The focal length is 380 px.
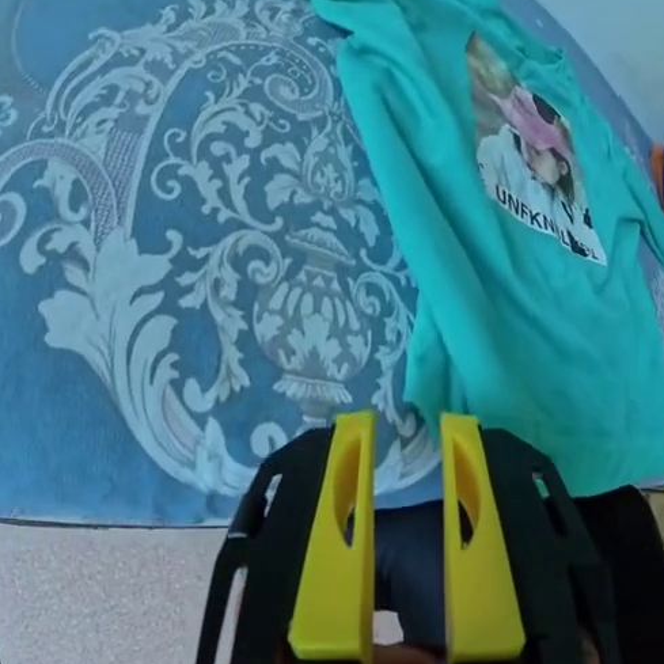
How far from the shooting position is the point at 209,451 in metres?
0.282

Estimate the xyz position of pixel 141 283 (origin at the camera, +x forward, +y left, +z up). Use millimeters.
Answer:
(295, 151, 44)

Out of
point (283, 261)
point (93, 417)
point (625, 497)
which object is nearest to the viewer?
point (93, 417)

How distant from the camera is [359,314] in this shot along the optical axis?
375mm

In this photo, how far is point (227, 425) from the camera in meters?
0.291

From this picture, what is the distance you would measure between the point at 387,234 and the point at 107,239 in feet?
0.896

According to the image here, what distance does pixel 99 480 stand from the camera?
0.815 feet

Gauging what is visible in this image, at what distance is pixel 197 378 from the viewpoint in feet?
0.961

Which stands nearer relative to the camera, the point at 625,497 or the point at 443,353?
the point at 443,353

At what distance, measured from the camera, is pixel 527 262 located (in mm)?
547

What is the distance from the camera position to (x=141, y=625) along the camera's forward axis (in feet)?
2.818

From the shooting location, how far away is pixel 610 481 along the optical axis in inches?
19.12

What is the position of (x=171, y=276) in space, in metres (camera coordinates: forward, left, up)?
(0.308, 0.131, 0.049)

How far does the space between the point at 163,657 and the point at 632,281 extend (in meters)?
1.653

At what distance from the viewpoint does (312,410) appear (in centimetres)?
32.5

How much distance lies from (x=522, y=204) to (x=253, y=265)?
47.7 centimetres

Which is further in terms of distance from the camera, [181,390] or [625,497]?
[625,497]

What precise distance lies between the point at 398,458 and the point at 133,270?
28.5 centimetres

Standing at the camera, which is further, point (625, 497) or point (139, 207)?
point (625, 497)

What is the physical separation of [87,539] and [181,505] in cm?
94.6

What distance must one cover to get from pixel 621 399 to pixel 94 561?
1.369m

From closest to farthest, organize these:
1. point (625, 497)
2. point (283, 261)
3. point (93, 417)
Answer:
point (93, 417), point (283, 261), point (625, 497)

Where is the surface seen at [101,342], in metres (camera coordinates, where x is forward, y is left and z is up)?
(0.268, 0.174, 0.001)
